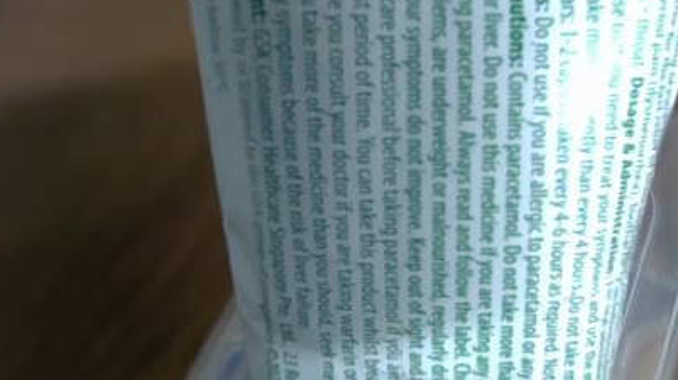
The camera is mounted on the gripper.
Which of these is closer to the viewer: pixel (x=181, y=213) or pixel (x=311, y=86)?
Pixel (x=311, y=86)
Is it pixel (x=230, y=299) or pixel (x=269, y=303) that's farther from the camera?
Pixel (x=230, y=299)
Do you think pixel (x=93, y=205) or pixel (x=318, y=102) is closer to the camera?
Pixel (x=318, y=102)
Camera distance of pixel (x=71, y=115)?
12.3 inches
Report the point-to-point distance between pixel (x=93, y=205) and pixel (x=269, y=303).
10.3 inches
